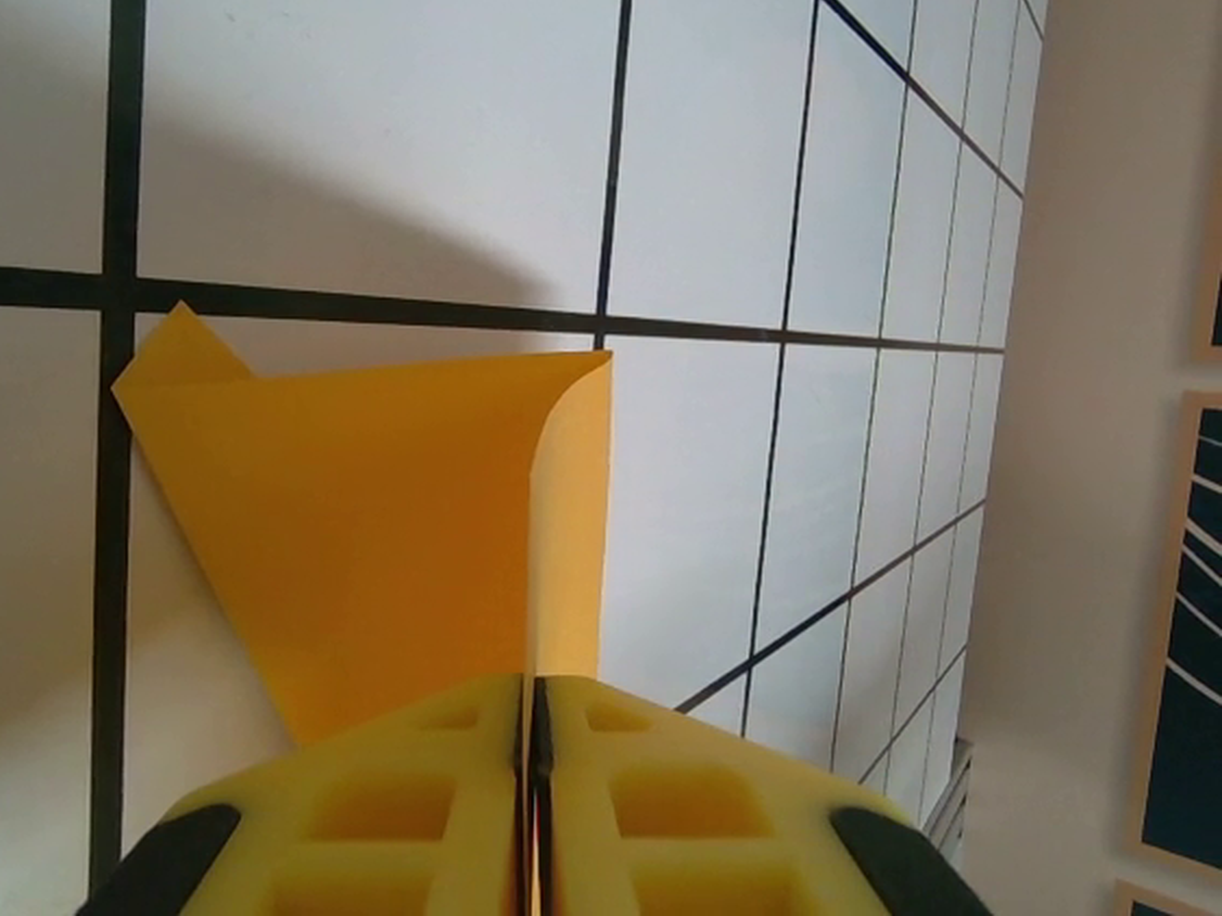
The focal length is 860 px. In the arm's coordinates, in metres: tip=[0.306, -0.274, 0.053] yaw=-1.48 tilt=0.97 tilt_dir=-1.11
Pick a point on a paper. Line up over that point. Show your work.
Paper: pixel (378, 528)
Going straight down, the gripper lands at: (393, 659)
Gap right in the picture ≈ -0.001 m
Gap up in the picture ≈ 0.017 m
Picture right, in the arm's axes = (cos(yaw), sin(yaw)) = (cos(-1.48), sin(-1.48)) = (0.091, -0.996)
Picture up, in the arm's axes = (-sin(yaw), cos(yaw)) = (0.996, 0.091)
Move = gap right × picture right + gap up × picture up = -0.001 × (0.091, -0.996) + 0.017 × (0.996, 0.091) = (0.017, 0.003) m
Target = tip + move = (0.306, -0.274) + (0.017, 0.003) = (0.323, -0.271) m
Distance to move = √(0.017² + 0.003²) = 0.017 m
Lined up before moving (within 0.02 m)? 0.017 < 0.02, so yes
